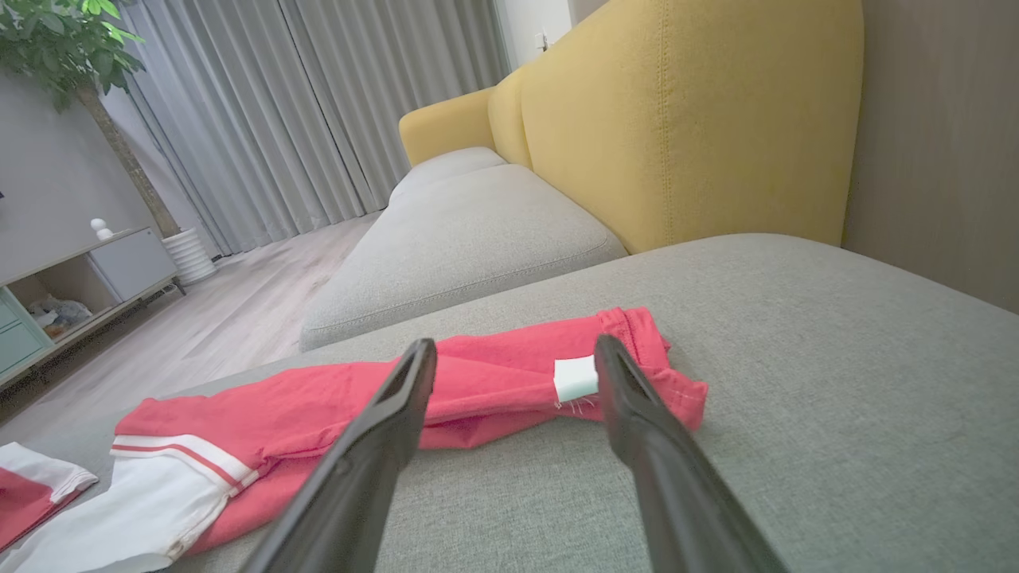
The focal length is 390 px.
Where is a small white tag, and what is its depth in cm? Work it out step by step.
Position in the image: (575, 379)
Endpoints: (571, 359), (578, 397)
Size in pixels = sqrt((578 - 571)^2 + (397 - 359)^2) = 39 px
Actual size ≈ 2.1 cm
Depth = focal length * actual size / size in pixels = 390 * 2.1 / 39 = 21.0 cm
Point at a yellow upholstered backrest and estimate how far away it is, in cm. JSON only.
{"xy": [691, 94], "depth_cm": 47.5}
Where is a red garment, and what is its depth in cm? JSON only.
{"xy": [252, 434], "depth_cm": 26.0}
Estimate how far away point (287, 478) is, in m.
0.232
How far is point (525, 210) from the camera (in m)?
0.767
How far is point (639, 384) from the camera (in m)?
0.090
